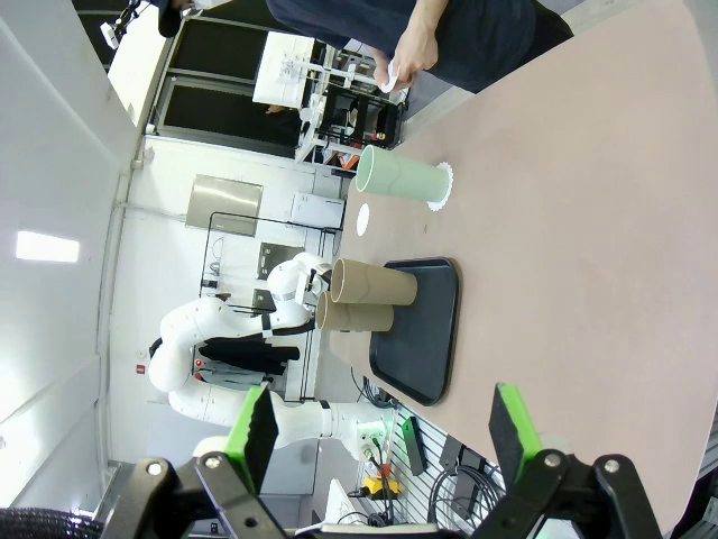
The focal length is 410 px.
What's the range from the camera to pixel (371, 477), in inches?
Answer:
approx. 42.1 in
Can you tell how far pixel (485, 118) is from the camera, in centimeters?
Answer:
approx. 63.5 cm
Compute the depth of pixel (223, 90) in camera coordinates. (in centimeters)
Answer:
approx. 437.2 cm
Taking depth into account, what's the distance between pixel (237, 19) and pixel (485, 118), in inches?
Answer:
approx. 203.1 in
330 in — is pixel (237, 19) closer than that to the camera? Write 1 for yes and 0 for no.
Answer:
1
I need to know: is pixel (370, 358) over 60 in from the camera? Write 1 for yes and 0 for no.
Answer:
0
